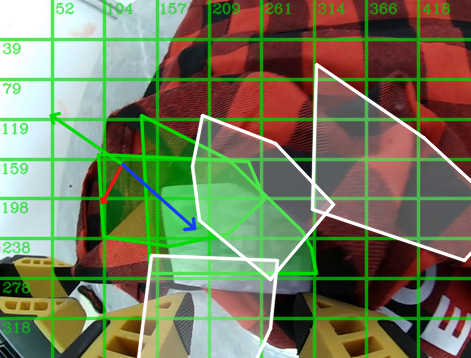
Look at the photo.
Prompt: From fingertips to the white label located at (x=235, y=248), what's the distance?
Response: around 25 mm

